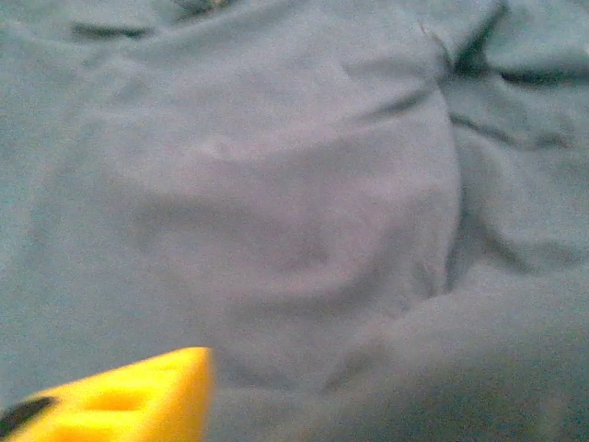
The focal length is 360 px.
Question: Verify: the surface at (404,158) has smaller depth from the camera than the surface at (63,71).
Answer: Yes

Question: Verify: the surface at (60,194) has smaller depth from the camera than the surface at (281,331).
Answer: No

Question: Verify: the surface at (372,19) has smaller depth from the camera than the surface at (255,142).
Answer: No

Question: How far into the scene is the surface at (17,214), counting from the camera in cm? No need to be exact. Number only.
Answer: 24

